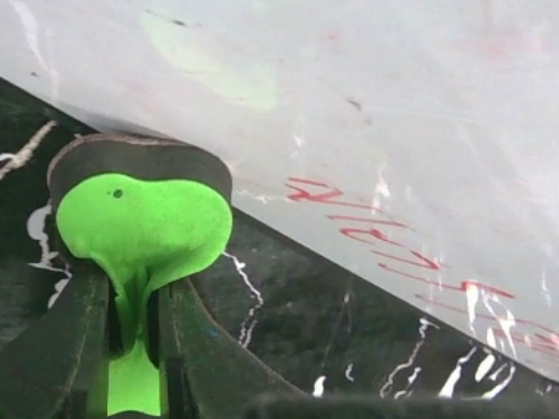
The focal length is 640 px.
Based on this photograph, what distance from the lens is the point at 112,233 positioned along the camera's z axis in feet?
0.39

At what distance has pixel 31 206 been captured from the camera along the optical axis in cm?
14.5

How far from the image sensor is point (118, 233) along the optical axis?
11.8 cm

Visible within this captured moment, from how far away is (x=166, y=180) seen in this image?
11.5 centimetres

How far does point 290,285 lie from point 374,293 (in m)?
0.04

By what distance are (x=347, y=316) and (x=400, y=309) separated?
2.2 centimetres

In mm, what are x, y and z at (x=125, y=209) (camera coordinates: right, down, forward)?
(-29, 0, 115)

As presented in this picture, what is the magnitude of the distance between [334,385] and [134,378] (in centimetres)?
11.9

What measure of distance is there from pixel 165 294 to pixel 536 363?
198 millimetres

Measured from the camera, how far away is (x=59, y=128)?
138 mm

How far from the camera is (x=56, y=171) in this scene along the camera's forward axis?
120mm

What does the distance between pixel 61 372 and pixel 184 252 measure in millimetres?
48

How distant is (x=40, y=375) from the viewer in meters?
0.07

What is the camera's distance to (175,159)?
4.67 inches

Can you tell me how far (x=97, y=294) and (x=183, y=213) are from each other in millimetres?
22

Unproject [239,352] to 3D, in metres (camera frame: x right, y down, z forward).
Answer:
(-0.006, 0.020, 0.091)

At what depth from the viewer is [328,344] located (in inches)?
8.89

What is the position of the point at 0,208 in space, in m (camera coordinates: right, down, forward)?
(-0.065, 0.000, 0.141)
